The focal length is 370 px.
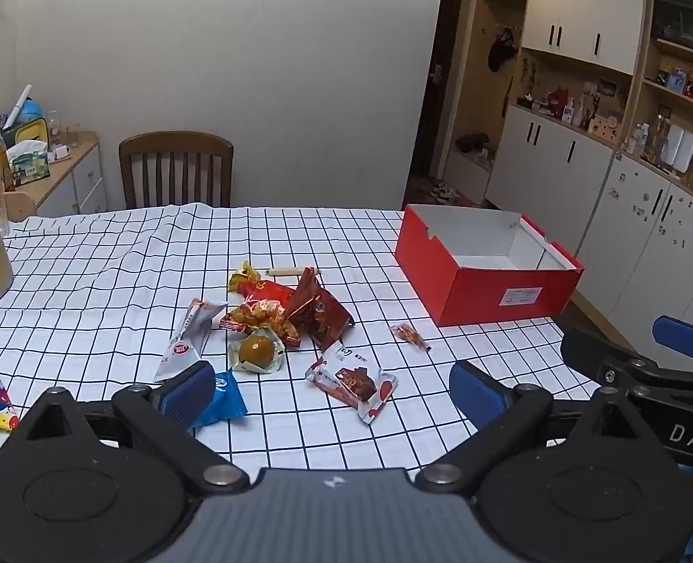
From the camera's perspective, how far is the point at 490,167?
9.073ft

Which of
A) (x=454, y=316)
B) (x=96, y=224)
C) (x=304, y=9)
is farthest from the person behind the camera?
(x=304, y=9)

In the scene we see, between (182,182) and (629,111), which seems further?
(629,111)

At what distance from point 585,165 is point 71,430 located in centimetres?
248.8

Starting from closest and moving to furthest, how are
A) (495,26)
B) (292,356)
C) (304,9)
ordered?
(292,356) < (304,9) < (495,26)

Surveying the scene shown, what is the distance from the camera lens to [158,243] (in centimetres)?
63.3

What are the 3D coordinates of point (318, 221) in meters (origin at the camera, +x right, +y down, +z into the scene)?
(-0.060, -0.128, 0.792)

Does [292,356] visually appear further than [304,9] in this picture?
No

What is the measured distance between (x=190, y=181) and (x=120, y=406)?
1.397 metres

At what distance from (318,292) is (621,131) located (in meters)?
2.172

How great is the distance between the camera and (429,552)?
1.69 inches

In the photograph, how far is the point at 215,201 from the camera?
1.328 m

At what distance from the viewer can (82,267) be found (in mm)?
540

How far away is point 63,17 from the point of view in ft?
2.552

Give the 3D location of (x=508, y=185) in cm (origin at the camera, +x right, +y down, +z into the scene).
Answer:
(122.6, -71.3, 256.8)

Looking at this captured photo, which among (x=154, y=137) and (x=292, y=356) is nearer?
(x=292, y=356)

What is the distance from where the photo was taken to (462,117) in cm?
306.0

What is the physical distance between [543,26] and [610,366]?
2.818 meters

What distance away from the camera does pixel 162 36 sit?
98.7 centimetres

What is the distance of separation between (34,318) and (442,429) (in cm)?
59.8

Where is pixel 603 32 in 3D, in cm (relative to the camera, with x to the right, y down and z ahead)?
(157.1, -148.0, 146.7)

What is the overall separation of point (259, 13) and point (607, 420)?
4.729 feet

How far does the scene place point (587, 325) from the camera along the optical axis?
6.189ft
